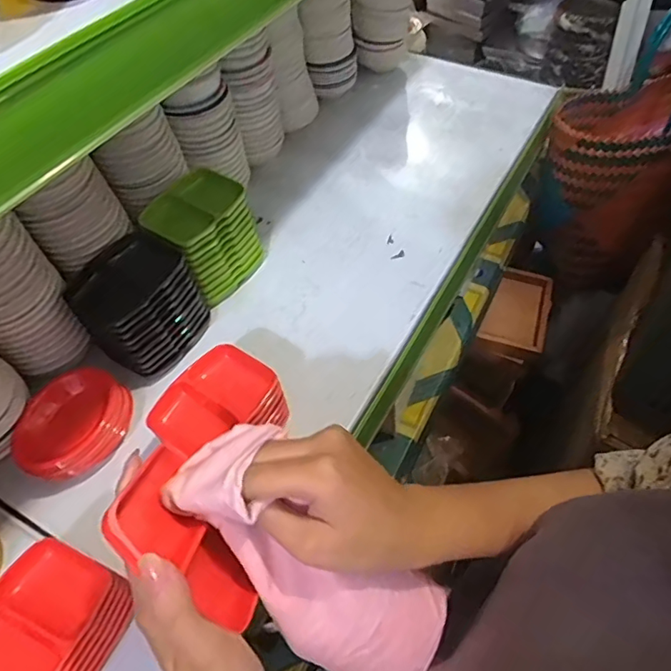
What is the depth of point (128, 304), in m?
0.490
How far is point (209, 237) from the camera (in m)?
0.555
